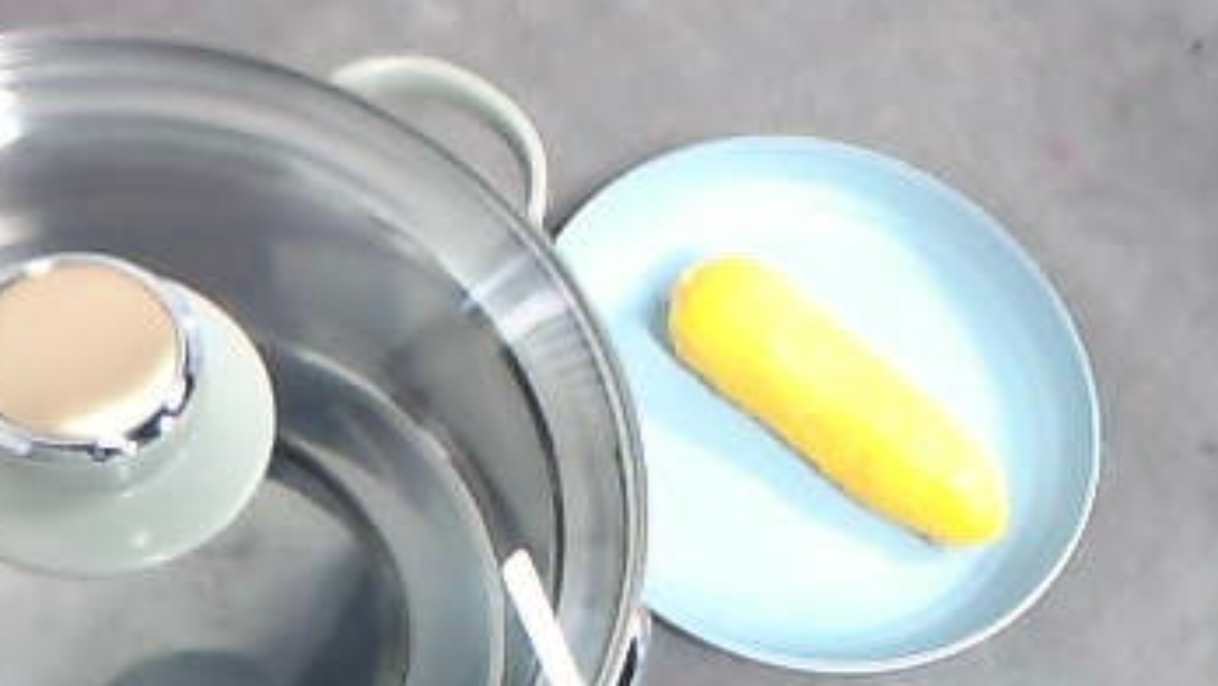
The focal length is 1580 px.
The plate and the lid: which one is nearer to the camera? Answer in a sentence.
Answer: The lid is closer.
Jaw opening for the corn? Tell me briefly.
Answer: 42 millimetres
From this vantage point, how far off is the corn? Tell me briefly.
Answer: Depth: 514 millimetres.
